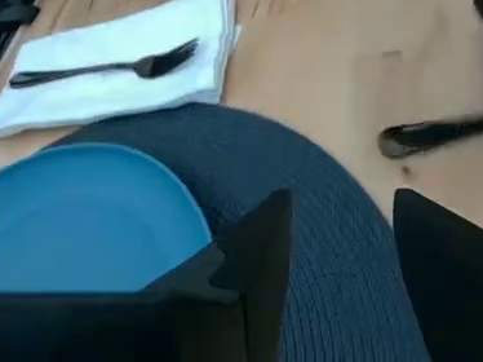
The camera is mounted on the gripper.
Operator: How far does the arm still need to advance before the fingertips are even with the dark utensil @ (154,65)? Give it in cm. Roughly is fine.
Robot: 25
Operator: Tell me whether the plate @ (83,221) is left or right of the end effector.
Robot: left
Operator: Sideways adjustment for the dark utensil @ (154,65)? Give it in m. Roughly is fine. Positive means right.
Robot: -0.13
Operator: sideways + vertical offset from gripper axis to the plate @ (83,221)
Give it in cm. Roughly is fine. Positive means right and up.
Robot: (-16, -10)
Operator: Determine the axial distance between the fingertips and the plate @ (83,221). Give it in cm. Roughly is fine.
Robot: 15
